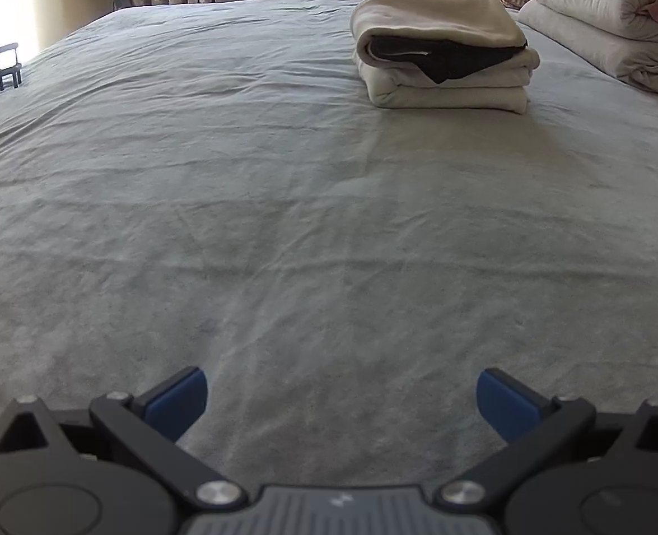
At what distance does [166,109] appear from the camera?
1.349 ft

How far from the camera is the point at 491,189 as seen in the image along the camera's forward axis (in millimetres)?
278

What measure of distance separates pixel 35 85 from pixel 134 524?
90.7 centimetres

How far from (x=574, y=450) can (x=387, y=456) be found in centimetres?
8.1

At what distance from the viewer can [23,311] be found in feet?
0.640

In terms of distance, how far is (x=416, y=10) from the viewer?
405 mm

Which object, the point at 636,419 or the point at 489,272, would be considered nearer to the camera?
the point at 636,419

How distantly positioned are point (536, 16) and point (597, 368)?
1.089 m

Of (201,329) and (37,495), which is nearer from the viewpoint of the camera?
(37,495)

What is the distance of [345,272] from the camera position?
216 mm

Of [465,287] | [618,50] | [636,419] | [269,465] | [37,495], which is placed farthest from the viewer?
[618,50]

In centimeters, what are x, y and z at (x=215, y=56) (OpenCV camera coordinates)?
(-18.4, -33.8, 59.5)

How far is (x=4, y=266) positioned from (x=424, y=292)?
0.270 meters

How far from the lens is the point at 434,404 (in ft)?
0.518

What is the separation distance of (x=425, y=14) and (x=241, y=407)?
1.441 feet

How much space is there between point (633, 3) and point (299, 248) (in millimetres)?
761

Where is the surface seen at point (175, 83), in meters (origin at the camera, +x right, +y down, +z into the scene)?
(-0.205, -0.244, 0.492)

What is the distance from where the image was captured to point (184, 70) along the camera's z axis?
0.534 metres

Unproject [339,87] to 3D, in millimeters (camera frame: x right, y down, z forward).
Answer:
(11, -204, 444)

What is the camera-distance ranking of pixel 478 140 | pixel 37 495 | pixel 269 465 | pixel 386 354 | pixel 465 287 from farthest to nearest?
pixel 478 140 → pixel 465 287 → pixel 386 354 → pixel 269 465 → pixel 37 495

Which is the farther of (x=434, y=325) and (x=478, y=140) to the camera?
(x=478, y=140)

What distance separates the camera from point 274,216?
0.835 feet

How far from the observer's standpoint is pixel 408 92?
0.400 meters
